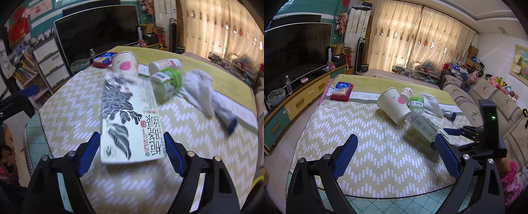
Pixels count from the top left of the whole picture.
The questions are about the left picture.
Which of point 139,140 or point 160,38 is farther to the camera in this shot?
point 160,38

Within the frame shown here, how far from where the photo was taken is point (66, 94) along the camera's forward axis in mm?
268

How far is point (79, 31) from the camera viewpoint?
3.361 ft

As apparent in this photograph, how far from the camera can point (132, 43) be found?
1731mm

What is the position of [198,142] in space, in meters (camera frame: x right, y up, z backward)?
(0.111, -0.056, -0.132)

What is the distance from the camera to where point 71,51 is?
1.131m

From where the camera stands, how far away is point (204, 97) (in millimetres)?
162

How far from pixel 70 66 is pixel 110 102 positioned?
1.482 m

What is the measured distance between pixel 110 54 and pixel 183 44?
269.5cm

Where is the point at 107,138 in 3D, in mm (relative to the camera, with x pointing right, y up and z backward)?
(-23, -30, -94)

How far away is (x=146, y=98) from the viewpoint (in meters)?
0.142

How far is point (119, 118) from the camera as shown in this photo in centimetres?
10.8

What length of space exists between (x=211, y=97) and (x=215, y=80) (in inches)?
4.60

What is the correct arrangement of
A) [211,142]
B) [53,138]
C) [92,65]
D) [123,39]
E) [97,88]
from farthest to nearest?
[123,39] → [92,65] → [97,88] → [53,138] → [211,142]

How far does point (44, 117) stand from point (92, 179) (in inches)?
9.08

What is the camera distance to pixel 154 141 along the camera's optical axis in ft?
0.342

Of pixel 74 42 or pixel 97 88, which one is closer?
pixel 97 88
